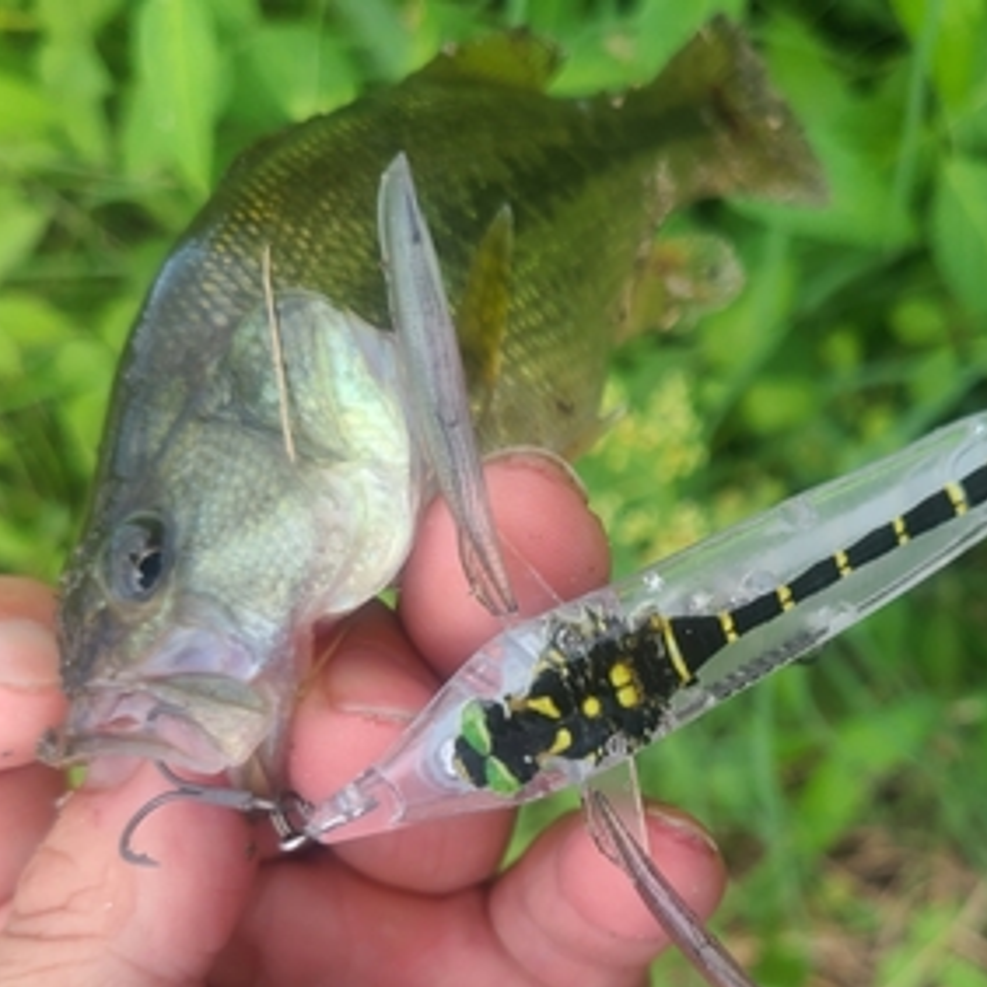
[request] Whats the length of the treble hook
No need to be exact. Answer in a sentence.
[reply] My estimate is 2 cm.
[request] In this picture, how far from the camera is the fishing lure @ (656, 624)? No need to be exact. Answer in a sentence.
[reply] The fishing lure @ (656, 624) sits about 18 cm away.
